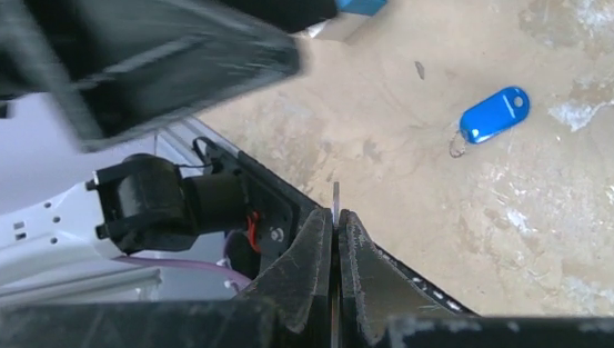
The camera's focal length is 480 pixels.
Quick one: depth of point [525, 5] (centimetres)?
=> 25.9
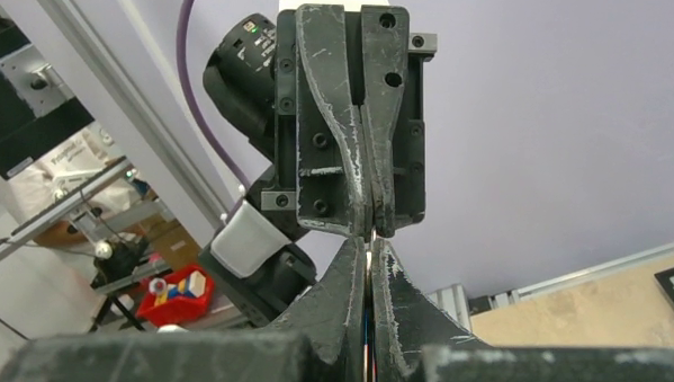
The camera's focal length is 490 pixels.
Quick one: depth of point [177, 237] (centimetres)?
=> 123.0
